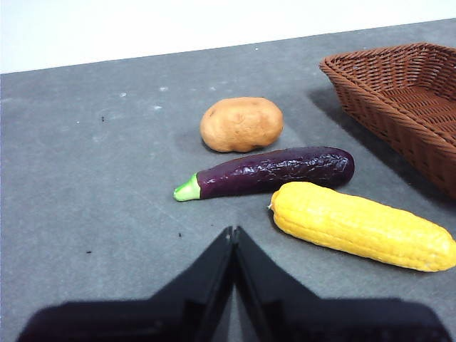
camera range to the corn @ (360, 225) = 22.7 cm
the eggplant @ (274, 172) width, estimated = 3.7 cm
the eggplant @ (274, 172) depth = 29.3 cm
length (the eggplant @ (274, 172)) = 15.5 cm
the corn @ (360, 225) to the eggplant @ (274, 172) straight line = 9.1 cm
